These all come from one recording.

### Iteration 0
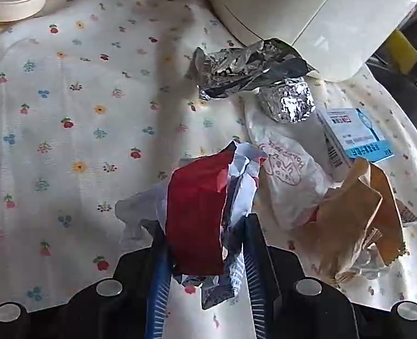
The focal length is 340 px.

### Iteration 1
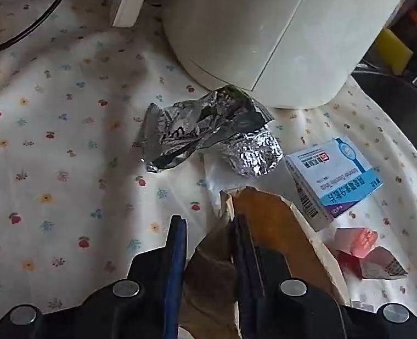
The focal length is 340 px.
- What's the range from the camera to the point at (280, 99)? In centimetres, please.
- 32.6 cm
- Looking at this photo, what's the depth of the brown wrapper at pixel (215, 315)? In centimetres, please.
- 10.4 cm
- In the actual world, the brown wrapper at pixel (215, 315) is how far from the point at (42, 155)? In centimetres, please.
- 17.1 cm
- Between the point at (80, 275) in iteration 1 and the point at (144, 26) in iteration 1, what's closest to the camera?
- The point at (80, 275) in iteration 1
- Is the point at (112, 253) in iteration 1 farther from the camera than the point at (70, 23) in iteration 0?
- No
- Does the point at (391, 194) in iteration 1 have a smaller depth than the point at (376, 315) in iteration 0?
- No
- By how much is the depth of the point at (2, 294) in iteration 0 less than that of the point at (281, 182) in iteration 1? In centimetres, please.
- 13.6 cm
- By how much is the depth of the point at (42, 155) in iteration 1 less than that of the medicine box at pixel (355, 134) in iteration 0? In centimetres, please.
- 8.0 cm
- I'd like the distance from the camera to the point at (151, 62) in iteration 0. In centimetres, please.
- 25.8 cm
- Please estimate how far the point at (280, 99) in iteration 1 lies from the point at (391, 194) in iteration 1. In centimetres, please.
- 15.7 cm
